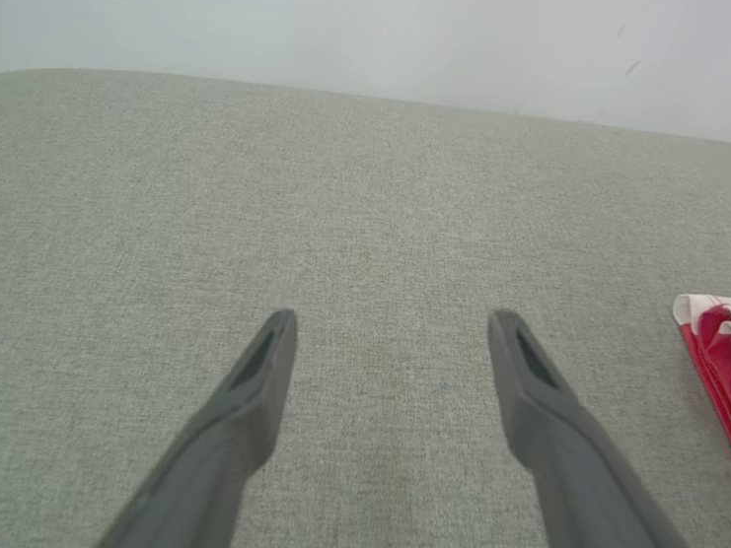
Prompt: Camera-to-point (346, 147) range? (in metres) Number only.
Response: 0.309

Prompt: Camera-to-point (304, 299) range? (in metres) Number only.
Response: 0.215

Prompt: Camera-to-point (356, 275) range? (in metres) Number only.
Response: 0.226

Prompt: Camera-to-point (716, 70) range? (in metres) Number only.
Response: 0.522

